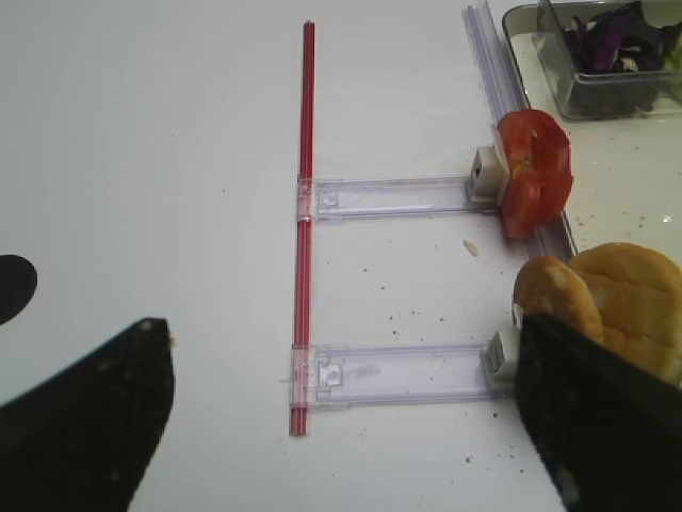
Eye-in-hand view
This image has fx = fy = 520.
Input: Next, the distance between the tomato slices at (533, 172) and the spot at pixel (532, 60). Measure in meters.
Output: around 0.19 meters
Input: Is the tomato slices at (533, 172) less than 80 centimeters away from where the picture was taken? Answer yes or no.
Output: yes
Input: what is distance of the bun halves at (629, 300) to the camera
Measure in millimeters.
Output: around 266 millimeters
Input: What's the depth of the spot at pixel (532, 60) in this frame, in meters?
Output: around 0.48 meters
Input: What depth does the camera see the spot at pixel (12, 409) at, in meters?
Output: around 0.08 meters
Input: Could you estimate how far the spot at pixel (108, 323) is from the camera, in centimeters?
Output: around 36 centimeters
